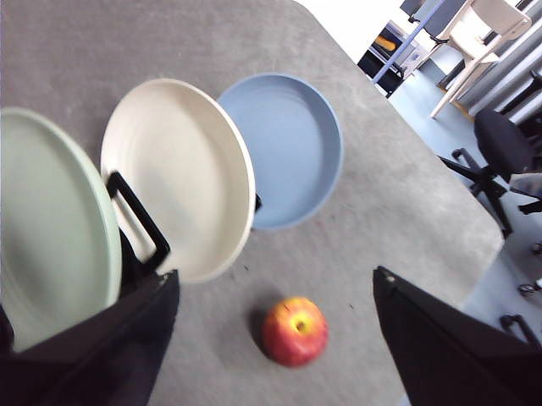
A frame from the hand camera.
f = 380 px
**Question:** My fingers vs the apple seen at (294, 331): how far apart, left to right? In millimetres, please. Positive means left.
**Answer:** -18

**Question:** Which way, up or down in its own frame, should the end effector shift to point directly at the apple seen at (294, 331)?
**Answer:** down

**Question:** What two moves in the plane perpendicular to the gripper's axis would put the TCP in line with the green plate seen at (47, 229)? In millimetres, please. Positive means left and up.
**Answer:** 196, -65

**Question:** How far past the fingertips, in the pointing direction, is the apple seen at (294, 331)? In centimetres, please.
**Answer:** 23.1

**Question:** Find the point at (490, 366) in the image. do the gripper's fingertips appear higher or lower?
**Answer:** higher

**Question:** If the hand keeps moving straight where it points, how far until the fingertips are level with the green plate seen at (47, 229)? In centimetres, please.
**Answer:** 18.7

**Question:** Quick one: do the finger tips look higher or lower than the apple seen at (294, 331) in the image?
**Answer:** higher

